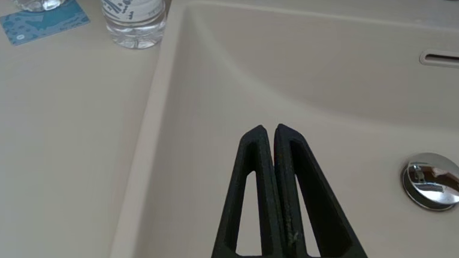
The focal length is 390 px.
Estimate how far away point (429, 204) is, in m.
0.416
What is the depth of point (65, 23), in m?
0.446
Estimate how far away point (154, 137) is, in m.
0.288
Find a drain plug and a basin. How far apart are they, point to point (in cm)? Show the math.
Drain plug: pixel (434, 181), depth ≈ 42.5 cm
Basin: pixel (331, 84), depth ≈ 45.0 cm
Gap across the image ≈ 15.5 cm
Depth gap = 45.0 - 42.5 = 2.5 cm
Straight-line distance = sqrt(gap across the image^2 + depth gap^2) = sqrt(15.5^2 + 2.5^2) = 15.7 cm
